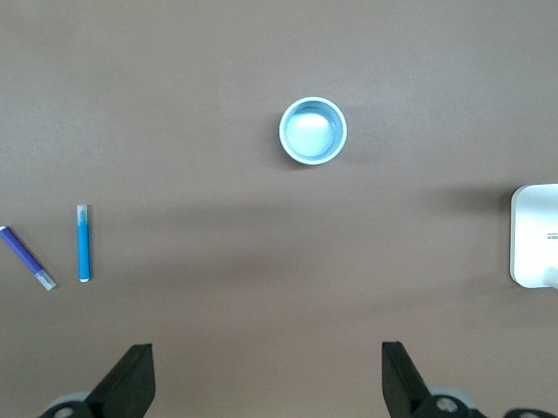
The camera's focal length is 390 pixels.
Prompt: Estimate the camera's range to the spot at (177, 67). Answer in inches. Digits only.
Response: 24.0

Prompt: What distance is there between the spot at (531, 303) and the spot at (403, 141)? Answer in inches. Digits only.
Response: 13.8

Prompt: Can you see whether the spot at (381, 128) or the spot at (94, 365) is farther from the camera?
Response: spot at (94, 365)

Prompt: How far away from the viewer does the spot at (403, 141) sit? Answer in inches. Digits only.
Response: 23.8

Prompt: In three-dimensional space, how far apart are the spot at (94, 365) and the spot at (177, 67)? Answer in inches. Digits only.
Response: 21.2

Prompt: Camera-to-spot at (61, 116) range? Answer in inches. Digits only.
Response: 25.0

